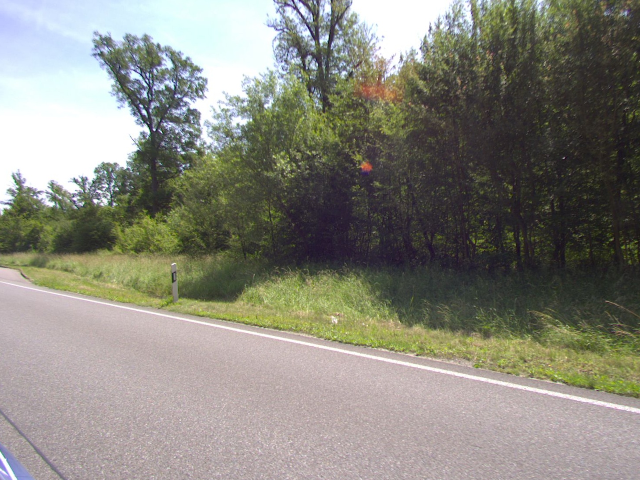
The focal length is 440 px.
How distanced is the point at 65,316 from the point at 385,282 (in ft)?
24.8

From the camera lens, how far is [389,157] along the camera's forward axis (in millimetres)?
16285

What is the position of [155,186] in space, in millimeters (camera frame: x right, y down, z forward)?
(-21613, -6835, 59530)

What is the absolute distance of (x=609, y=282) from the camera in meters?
9.98

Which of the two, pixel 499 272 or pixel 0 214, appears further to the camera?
pixel 0 214

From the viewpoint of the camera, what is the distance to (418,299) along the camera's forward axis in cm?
1052

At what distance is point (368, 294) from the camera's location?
11207 millimetres

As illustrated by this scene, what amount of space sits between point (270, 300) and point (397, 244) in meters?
5.78

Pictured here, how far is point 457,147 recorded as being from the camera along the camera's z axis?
11.2m

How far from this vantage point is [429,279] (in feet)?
39.2

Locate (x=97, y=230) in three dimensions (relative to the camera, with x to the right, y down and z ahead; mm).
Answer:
(-24769, -1021, 50830)

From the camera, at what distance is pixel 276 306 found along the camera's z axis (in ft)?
36.1

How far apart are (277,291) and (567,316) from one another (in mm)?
7824

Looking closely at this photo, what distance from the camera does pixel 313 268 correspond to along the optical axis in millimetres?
15512

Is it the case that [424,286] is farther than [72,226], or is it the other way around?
[72,226]

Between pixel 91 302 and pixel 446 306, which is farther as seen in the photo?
pixel 91 302

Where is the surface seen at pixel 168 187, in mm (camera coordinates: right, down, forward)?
(-21250, -7223, 63400)

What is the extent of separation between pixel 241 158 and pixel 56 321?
953 cm

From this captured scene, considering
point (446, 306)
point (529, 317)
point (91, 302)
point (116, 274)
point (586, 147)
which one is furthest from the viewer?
point (116, 274)

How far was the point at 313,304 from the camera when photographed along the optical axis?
1098 cm

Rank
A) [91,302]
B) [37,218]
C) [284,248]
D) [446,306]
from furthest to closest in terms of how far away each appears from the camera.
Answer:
[37,218] → [284,248] → [91,302] → [446,306]

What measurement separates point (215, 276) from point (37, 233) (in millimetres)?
63729

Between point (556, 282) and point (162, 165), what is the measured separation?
173ft
